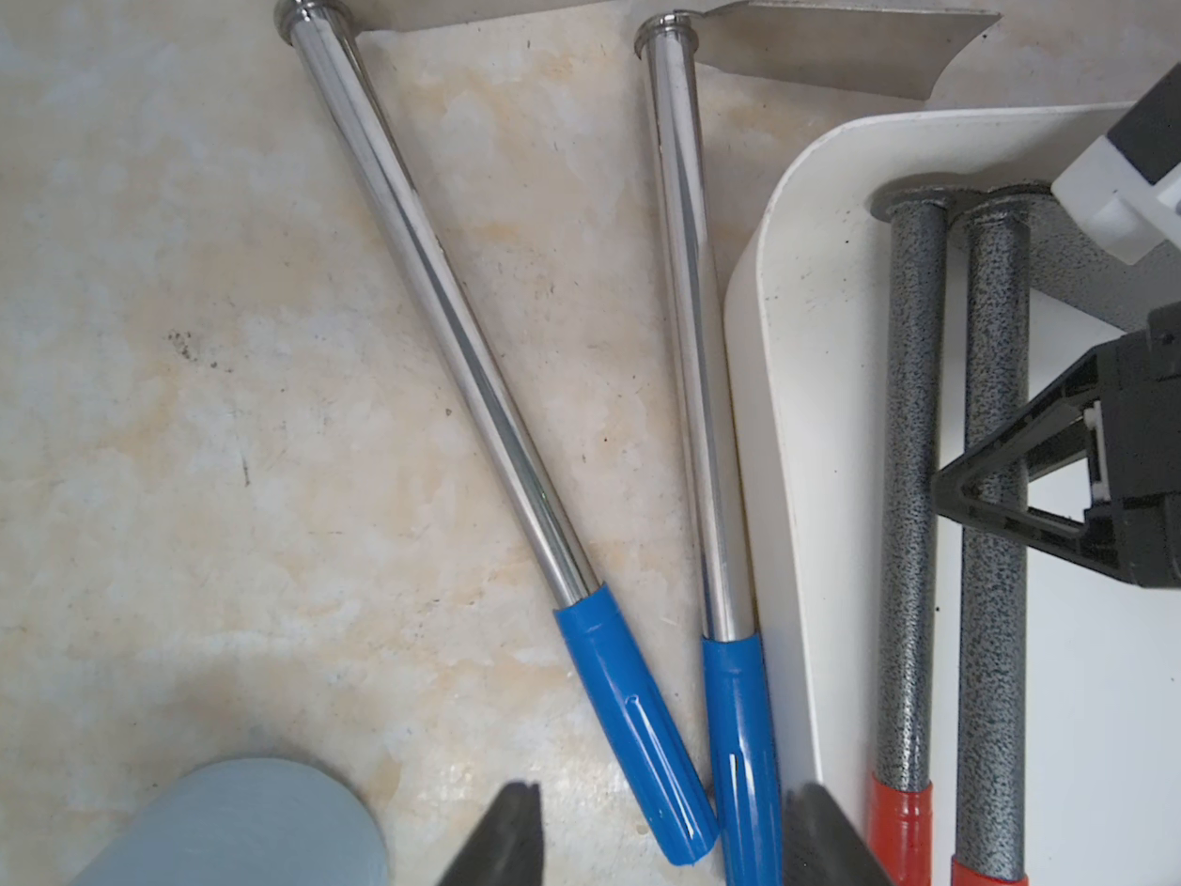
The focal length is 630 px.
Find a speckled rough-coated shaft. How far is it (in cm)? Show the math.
Location: (921, 213)
Opposite edges: (894, 788), (917, 193)
Size in the image = √((917 - 894)² + (788 - 193)²) = 595 px
Real size ≈ 21.8 cm
Depth = focal length · real size / size in the image = 630 · 21.8 / 595 = 23.1 cm
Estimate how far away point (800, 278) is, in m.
0.280
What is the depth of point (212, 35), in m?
0.255
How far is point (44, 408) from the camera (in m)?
0.243
